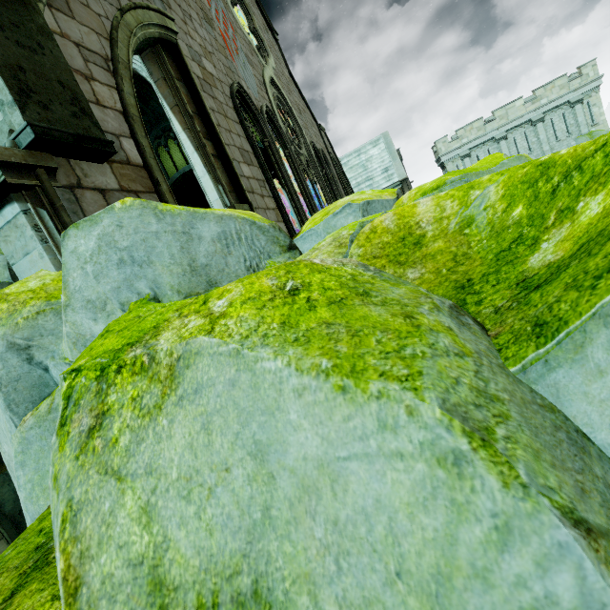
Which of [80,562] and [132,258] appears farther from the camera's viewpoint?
[132,258]

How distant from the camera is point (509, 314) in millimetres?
1003

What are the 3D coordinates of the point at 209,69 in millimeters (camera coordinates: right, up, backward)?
(-2574, 6339, -8195)

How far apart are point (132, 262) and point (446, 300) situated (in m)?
2.41

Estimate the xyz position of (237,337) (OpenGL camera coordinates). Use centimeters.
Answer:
(-20, -10, -90)

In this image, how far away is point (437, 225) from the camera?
1743 mm

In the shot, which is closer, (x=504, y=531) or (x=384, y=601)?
(x=504, y=531)

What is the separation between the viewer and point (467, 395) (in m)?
0.69

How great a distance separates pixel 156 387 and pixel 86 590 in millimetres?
501

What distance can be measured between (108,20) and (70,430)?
22.3ft

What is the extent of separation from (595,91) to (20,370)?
142 feet

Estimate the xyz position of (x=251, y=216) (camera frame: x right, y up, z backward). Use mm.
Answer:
(-516, 844, -2920)

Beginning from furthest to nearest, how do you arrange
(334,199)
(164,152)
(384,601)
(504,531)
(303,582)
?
(164,152) → (334,199) → (303,582) → (384,601) → (504,531)

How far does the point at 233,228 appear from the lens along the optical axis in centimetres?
273

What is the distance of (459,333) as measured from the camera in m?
0.87

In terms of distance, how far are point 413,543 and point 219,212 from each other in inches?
107

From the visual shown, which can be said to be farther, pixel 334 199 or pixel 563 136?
pixel 563 136

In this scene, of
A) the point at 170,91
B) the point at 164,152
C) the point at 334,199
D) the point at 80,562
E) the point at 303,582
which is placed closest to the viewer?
the point at 303,582

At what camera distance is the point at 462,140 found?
31516 millimetres

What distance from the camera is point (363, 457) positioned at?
0.66 metres

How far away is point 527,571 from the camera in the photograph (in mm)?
509

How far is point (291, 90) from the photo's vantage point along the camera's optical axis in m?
17.8

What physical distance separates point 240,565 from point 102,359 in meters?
0.83
